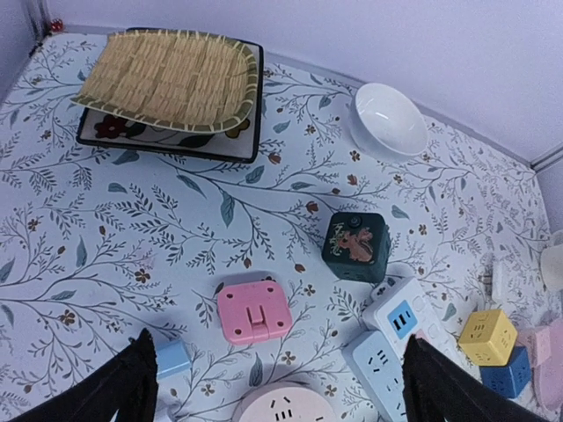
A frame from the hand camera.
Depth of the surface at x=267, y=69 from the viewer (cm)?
41.3 cm from the camera.

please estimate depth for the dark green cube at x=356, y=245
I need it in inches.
10.8 in or so.

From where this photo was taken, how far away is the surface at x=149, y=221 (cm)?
Roughly 28.9 cm.

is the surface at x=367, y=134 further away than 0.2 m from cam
yep

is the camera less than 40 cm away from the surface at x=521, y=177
nope

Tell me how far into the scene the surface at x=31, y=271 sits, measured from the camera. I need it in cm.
I'd estimate 22.9 cm.

